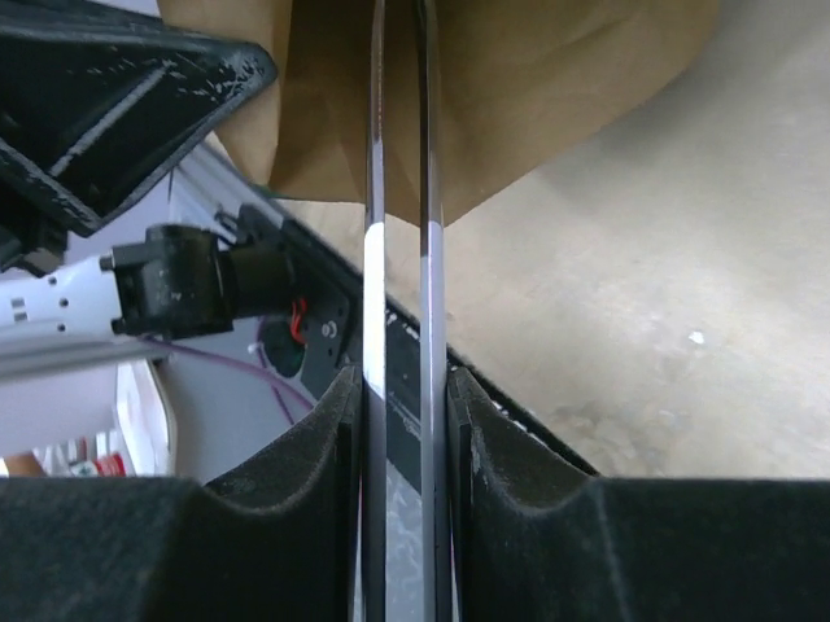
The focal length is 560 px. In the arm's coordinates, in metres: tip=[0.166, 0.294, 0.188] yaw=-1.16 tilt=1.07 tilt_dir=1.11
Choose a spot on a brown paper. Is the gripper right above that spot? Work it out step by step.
Brown paper: pixel (554, 64)
Going straight down, the gripper lands at: (696, 311)
Gap right in the picture ≈ -0.019 m
Gap up in the picture ≈ 0.098 m
Picture right, in the arm's axes = (cos(yaw), sin(yaw)) = (cos(-1.16), sin(-1.16)) = (0.399, -0.917)
Picture up, in the arm's axes = (-sin(yaw), cos(yaw)) = (0.917, 0.399)
Move = gap right * picture right + gap up * picture up = -0.019 * (0.399, -0.917) + 0.098 * (0.917, 0.399) = (0.082, 0.057) m
Goal = tip + move = (0.166, 0.294) + (0.082, 0.057) = (0.248, 0.351) m
Length of the move = sqrt(0.082^2 + 0.057^2) = 0.100 m
Lined up (within 0.02 m)? 0.100 >= 0.02, so no
